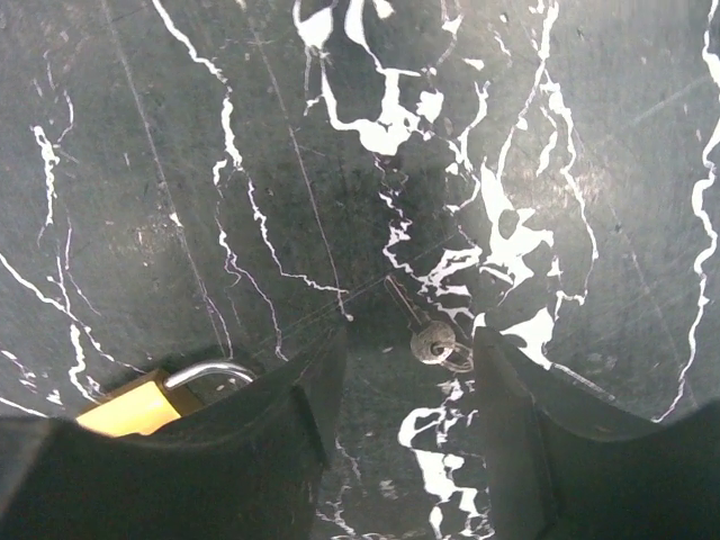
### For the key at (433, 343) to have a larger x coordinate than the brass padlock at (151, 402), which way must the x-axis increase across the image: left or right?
Right

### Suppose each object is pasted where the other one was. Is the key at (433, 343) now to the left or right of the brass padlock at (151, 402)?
Left

